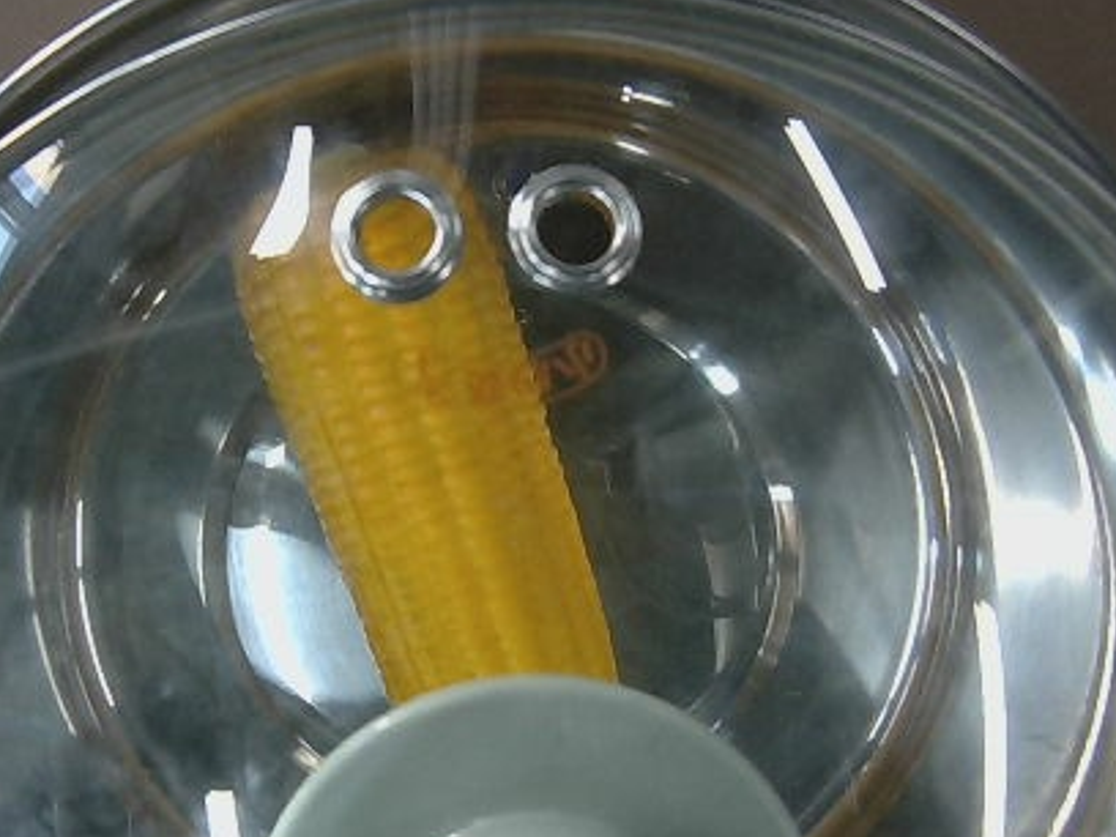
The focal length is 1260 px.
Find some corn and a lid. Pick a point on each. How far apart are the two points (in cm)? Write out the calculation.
Corn: at (408, 400), depth ≈ 22.5 cm
Lid: at (493, 277), depth ≈ 23.1 cm
Gap across the image ≈ 2.7 cm
Depth gap = 23.1 - 22.5 = 0.6 cm
Straight-line distance = √(gap across the image² + depth gap²) = √(2.7² + 0.6²) = 2.8 cm
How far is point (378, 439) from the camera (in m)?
0.228
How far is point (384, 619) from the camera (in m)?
0.241
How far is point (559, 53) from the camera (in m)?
0.190
